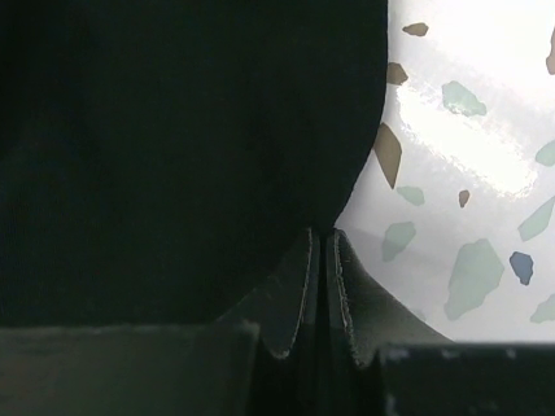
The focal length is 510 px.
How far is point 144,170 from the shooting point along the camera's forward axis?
0.15 metres

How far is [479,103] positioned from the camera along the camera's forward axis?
0.14 metres

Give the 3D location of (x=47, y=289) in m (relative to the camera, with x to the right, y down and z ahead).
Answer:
(-0.068, 0.024, 0.160)

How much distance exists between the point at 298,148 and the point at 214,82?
0.03 m

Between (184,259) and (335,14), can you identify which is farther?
(184,259)

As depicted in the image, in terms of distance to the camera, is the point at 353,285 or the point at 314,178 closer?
the point at 353,285

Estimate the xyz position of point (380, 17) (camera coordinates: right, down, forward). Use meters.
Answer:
(0.027, -0.050, 0.129)

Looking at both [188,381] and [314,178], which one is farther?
[314,178]

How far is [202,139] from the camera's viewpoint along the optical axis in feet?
0.47

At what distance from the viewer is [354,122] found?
13.9 cm

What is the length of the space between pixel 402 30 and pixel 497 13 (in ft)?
0.08

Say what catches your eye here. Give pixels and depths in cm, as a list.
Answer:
- sleeve [162,55]: 13.9 cm

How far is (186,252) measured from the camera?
15.4 cm

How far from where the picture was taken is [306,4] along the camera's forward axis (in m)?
0.13

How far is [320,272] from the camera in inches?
5.18

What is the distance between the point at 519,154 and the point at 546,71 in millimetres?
24

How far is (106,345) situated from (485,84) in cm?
12.7

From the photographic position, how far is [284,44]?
0.14m
